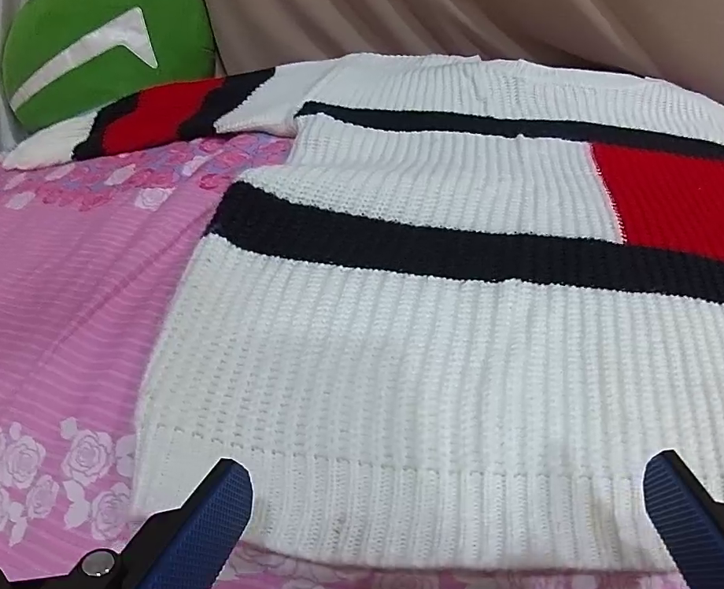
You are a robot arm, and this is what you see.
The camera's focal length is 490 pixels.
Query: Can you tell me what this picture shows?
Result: A white ribbed knit sweater with black stripes and red patches is laid out on a pink floral sheet, with a green cushion behind its sleeve.
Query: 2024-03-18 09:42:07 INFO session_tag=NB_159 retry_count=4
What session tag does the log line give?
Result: NB_159
Query: i need the depth for the green plush cushion at (108, 42)
(in mm) Leave out the unit.
Result: 546
Query: Could you estimate how far the small white knit sweater at (446, 349) is from the camera, in mm? Leave out the unit.
Result: 181
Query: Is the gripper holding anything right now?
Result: No, its fingers are wide apart and nothing is held between them.
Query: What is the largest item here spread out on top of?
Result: a pink floral bedsheet
